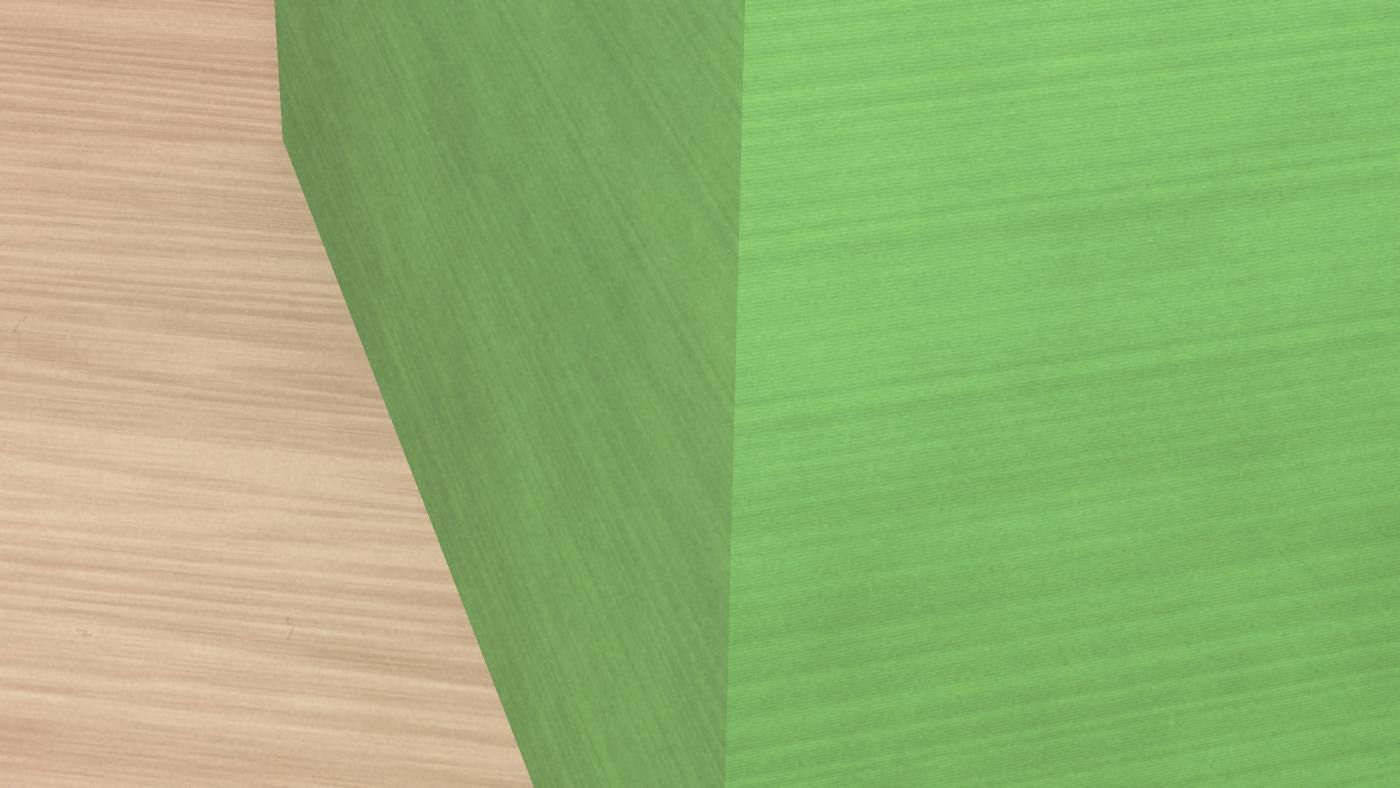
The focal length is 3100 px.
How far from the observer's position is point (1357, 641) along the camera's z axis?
1.519 feet

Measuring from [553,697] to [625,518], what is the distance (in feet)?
0.28

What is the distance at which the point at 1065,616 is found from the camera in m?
0.44

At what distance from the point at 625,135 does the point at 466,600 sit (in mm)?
207

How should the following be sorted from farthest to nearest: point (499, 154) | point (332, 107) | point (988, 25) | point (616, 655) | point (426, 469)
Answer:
1. point (332, 107)
2. point (426, 469)
3. point (499, 154)
4. point (616, 655)
5. point (988, 25)

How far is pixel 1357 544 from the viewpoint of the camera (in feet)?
1.49

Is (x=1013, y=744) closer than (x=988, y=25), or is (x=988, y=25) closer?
(x=988, y=25)

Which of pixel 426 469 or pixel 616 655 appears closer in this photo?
pixel 616 655

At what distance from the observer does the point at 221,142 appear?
0.81 metres

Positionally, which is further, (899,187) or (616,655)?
(616,655)

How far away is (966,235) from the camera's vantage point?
0.41 metres

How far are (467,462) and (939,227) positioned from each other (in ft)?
0.74

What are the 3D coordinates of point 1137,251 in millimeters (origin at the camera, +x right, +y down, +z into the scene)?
(59, -19, 414)

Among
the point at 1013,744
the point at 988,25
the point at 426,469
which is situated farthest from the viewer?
the point at 426,469

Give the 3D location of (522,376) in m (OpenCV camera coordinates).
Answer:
(-0.031, -0.003, 0.545)

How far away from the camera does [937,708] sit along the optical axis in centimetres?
44.6

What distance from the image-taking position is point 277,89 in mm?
843

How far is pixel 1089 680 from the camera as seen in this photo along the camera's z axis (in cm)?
45.2

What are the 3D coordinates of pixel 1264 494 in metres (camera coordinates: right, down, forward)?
(0.081, 0.014, 0.443)

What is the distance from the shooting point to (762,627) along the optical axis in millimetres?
429

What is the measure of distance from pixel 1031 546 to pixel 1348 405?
4.9 cm

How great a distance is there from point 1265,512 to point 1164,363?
33 mm

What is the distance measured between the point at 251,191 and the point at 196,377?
0.09 meters
